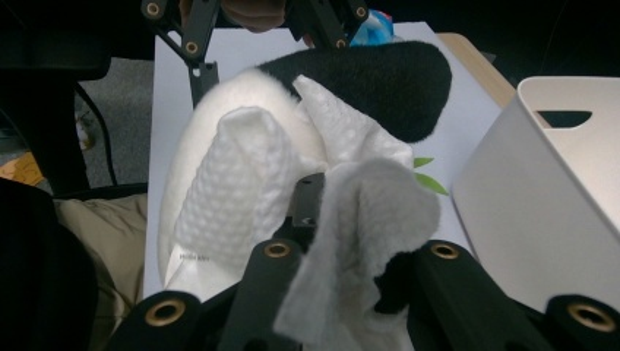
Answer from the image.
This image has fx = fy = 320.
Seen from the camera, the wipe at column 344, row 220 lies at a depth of 8.3 centimeters.
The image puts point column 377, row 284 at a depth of 7.6 centimeters.
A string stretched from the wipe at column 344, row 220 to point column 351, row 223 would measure 0.2 centimeters.
